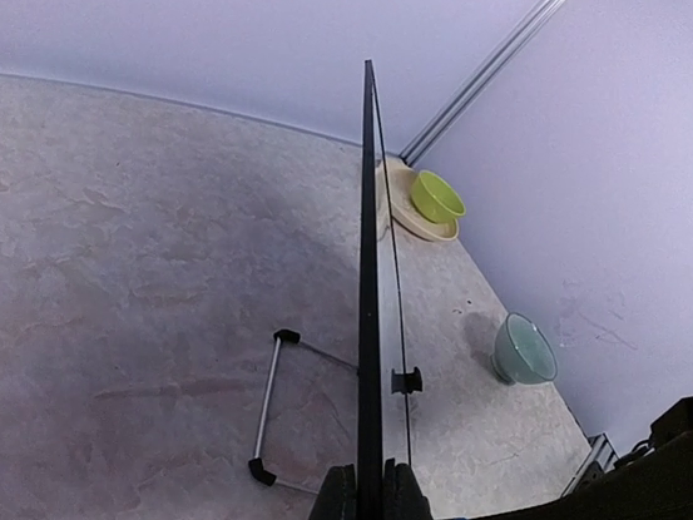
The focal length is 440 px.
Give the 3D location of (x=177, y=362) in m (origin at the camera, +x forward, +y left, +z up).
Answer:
(0.338, 0.139, -0.083)

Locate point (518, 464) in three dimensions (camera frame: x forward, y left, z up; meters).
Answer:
(0.508, -0.223, -0.268)

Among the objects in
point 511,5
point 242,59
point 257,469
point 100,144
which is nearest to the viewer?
point 257,469

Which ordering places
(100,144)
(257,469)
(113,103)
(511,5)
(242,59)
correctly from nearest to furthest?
(257,469)
(100,144)
(113,103)
(242,59)
(511,5)

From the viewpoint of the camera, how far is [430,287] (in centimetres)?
66.3

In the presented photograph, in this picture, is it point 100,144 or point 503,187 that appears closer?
point 100,144

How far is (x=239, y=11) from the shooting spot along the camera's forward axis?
0.540 m

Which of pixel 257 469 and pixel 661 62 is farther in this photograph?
pixel 661 62

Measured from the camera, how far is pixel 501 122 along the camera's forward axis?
86.8 centimetres

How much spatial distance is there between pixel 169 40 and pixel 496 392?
671 millimetres

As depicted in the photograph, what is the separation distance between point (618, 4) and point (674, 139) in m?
0.303

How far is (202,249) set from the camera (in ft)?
1.426

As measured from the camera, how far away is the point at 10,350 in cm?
25.1

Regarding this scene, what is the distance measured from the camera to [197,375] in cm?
34.2

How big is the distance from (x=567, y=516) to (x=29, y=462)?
297mm

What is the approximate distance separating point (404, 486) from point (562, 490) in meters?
0.606

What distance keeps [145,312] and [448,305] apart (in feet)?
1.480

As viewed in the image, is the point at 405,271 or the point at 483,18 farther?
the point at 483,18

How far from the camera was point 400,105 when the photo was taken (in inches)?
34.13

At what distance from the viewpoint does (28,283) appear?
11.42 inches

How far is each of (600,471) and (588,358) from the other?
0.219 metres

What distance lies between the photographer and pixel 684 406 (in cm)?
10.6

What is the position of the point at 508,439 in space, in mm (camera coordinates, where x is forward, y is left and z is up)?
(532, -215, -240)
